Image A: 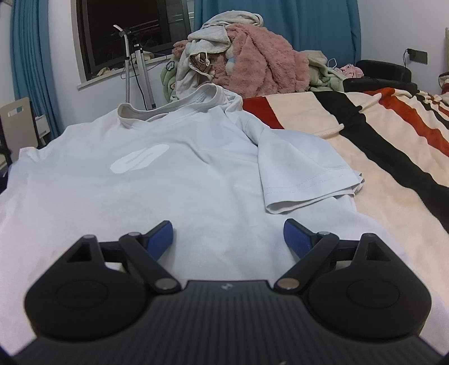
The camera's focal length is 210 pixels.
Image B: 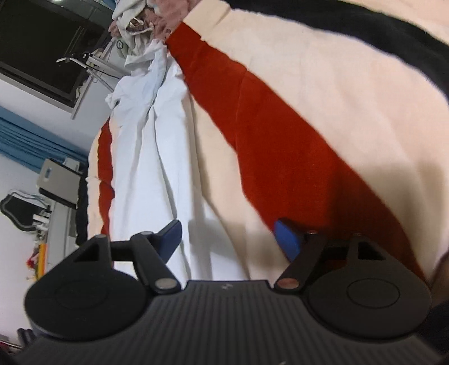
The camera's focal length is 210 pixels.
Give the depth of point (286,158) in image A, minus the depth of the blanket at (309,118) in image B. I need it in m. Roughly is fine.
0.03 m
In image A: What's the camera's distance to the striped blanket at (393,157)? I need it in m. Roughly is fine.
approximately 0.24 m
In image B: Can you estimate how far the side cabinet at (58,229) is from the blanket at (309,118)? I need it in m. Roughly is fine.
approximately 1.54 m
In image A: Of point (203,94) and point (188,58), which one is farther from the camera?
point (188,58)
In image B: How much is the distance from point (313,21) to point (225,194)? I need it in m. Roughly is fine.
approximately 0.24 m
